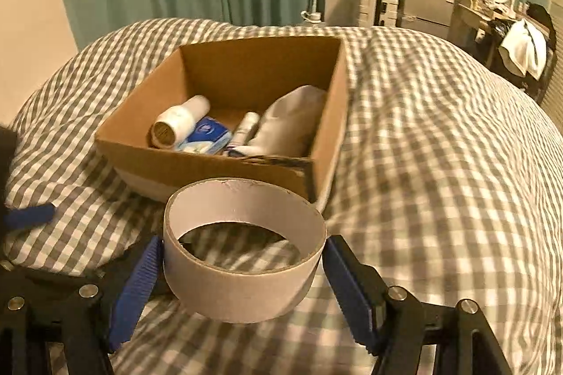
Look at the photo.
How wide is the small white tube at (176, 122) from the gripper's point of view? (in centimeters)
The small white tube at (176, 122): about 4.1 centimeters.
